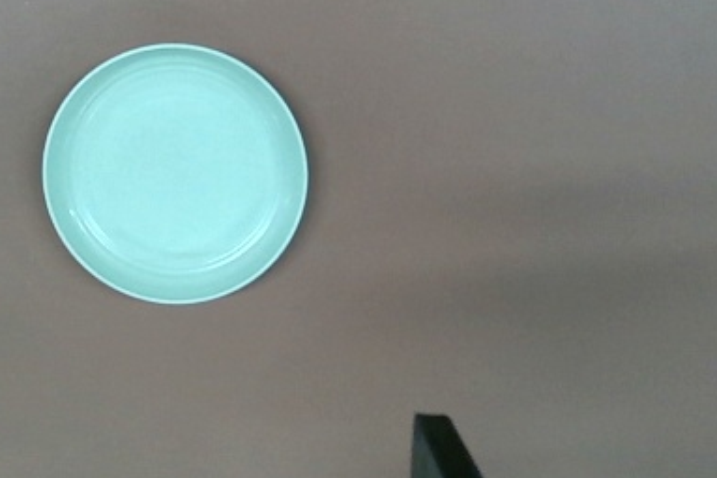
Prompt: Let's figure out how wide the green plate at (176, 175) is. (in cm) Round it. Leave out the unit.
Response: 20

